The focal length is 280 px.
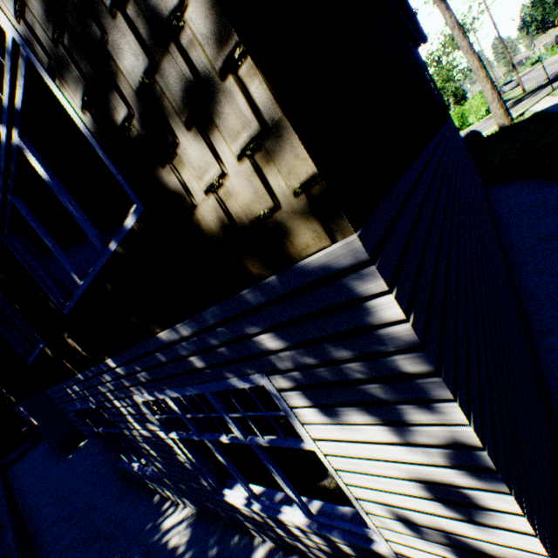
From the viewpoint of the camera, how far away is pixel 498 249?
6.08 m

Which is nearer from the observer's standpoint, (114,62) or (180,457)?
(114,62)

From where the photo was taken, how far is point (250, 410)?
7645 mm

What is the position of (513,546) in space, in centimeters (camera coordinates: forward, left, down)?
(167, -141, 160)

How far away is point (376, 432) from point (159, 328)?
2.00 m

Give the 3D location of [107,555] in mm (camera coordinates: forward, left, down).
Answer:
(5871, 3605, 5825)

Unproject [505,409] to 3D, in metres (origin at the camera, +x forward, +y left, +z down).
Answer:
(2.01, -1.63, 0.94)

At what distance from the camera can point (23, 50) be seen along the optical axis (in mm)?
1803

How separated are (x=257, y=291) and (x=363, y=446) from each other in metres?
1.32

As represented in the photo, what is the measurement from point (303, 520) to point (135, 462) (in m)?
5.81

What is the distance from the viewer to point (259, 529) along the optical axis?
4055 mm

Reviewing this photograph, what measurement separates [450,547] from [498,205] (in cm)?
1143

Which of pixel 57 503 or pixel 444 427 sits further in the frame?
pixel 57 503

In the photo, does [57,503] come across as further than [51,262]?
Yes

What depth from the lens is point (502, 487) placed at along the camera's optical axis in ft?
4.95

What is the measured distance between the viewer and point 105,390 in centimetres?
461

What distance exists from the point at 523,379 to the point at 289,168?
338 centimetres

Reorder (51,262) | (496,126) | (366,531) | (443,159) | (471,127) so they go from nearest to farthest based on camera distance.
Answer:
(366,531) < (443,159) < (51,262) < (496,126) < (471,127)

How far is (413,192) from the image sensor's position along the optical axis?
232 centimetres

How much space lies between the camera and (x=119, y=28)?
52.7 inches

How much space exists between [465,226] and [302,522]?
4149 mm

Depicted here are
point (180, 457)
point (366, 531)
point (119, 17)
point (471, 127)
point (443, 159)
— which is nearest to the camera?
point (119, 17)

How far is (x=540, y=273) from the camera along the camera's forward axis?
5680 millimetres
